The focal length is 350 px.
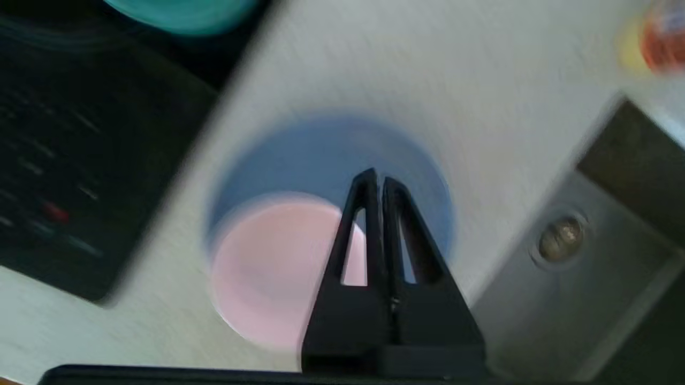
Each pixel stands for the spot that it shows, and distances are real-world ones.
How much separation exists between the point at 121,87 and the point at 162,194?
0.260 ft

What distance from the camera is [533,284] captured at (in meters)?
0.64

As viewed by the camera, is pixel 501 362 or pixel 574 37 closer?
pixel 574 37

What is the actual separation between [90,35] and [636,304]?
90.9 cm

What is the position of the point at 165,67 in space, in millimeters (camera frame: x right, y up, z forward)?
(-125, 90, 241)

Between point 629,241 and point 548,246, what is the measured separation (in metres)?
0.17

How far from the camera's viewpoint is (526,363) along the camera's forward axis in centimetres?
67.7

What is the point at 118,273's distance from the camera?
0.892ft

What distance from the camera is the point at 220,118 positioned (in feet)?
0.84

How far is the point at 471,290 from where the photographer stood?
1.128 ft

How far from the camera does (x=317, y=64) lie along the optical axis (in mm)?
263

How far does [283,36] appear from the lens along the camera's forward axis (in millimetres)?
252

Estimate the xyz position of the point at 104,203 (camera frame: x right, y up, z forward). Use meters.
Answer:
(-0.177, -0.005, 0.255)

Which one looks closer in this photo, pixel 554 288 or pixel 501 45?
pixel 501 45

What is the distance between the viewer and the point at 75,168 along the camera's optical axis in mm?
245

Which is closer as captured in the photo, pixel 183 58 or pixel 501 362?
pixel 183 58

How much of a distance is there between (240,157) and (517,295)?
0.59 m

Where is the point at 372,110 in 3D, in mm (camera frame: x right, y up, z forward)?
(24, 70, 280)

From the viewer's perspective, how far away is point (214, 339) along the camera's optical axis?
303mm

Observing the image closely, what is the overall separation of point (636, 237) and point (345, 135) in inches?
26.54

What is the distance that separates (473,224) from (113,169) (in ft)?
1.00
